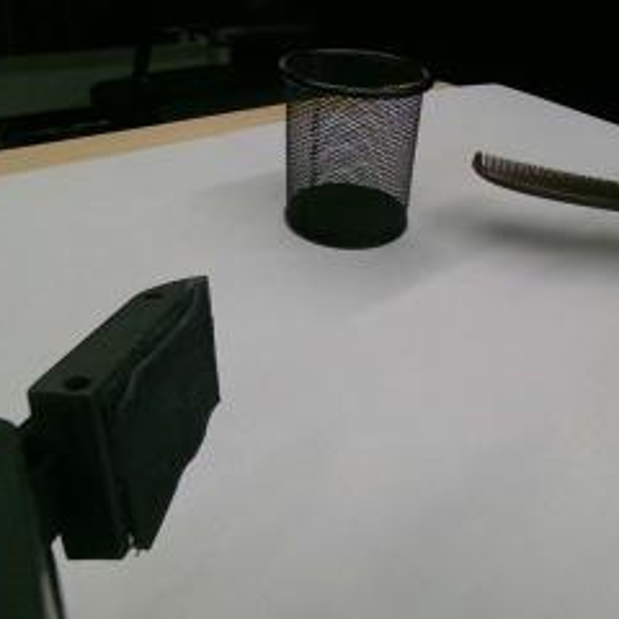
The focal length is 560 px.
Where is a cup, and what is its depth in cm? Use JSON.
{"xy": [334, 88], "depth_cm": 29.0}
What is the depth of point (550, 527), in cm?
20.8
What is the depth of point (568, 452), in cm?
23.7
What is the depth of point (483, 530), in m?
0.204
